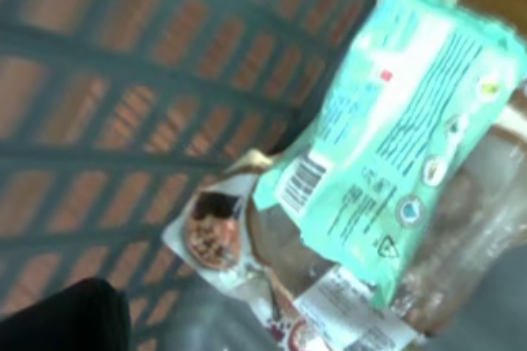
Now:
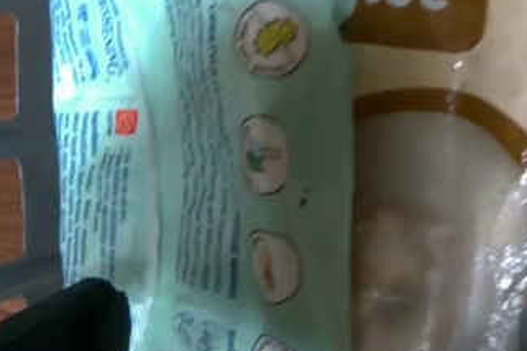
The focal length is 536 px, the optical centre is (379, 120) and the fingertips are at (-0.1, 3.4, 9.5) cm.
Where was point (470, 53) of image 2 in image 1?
out of view
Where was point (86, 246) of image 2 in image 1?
[339, 117]
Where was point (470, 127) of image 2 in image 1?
out of view
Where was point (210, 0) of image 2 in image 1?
[470, 59]
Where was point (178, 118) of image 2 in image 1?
[415, 90]
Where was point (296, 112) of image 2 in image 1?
[478, 120]
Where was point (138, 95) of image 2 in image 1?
[399, 68]
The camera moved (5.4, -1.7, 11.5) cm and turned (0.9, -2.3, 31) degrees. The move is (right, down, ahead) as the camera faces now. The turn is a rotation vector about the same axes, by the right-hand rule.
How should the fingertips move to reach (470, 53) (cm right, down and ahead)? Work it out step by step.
In image 1: out of view, so can't triangulate
Depth ≈ 10.9 cm
Right of the camera = (x - centre x) * depth / focal length = (470 - 379) * 10.9 / 536 = 1.9 cm
Down from the camera = (y - centre y) * depth / focal length = (53 - 120) * 10.9 / 536 = -1.4 cm
Offset = (right, down, depth) - fingertips = (1.9, -1.4, 10.9) - (-0.1, 3.4, 9.5) = (2.0, -4.8, 1.4) cm
Would closing now pinch that exact spot? no
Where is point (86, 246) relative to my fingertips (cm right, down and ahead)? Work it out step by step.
In image 1: (339, 117)
Lens distortion: small
Corrected for the turn = (339, 117) rotated by (-0.9, 2.3, -31) degrees = (366, 140)
Parallax in x = 366 - 86 = 280 px
Pixels from centre = 366 - 379 = -13 px
Depth = (focal length * move right - pixels from centre * move ahead) / parallax = (536 * 5.4 - (-13) * 11.5) / 280 = (2894.4 - (-149.5)) / 280 = 3043.9 / 280 = 10.9 cm
Right of the camera = (x - centre x) * depth / focal length = (86 - 379) * 10.9 / 536 = -6.0 cm
Down from the camera = (y - centre y) * depth / focal length = (246 - 120) * 10.9 / 536 = 2.6 cm
Offset = (right, down, depth) - fingertips = (-6.0, 2.6, 10.9) - (-0.1, 3.4, 9.5) = (-5.9, -0.8, 1.4) cm
Would closing now pinch that exact spot? no
